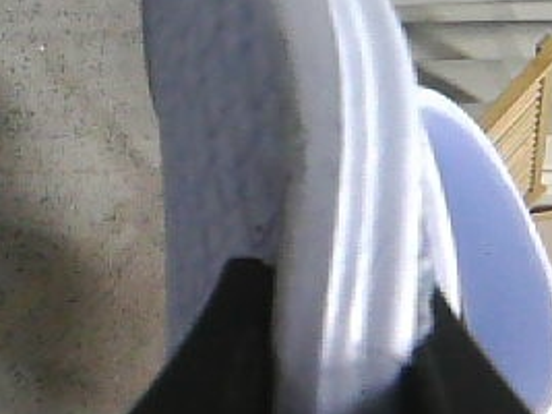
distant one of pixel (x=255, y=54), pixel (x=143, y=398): Pixel (x=255, y=54).
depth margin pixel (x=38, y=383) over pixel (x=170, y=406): 379 mm.
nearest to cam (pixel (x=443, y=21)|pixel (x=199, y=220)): Pixel (x=199, y=220).
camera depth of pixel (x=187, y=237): 152 mm.
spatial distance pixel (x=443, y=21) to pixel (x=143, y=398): 1039 mm.
